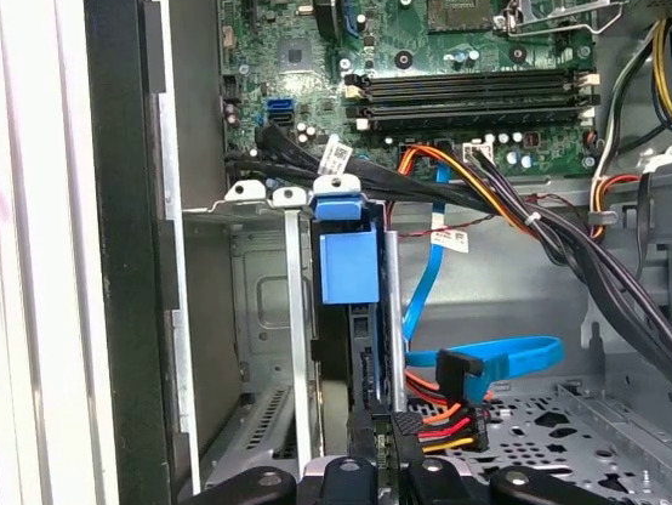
The 3D distance between point 47,71 and point 633,472 comes to 43.4 cm.
In this image, the depth of point 129,441 is roughly 16.9 cm.
The z-distance from the camera to the green motherboard at 450,38 is 31.3 cm.
Behind the disk at 348,262, at a greater camera distance, sits point 633,472, by 3.9 cm.
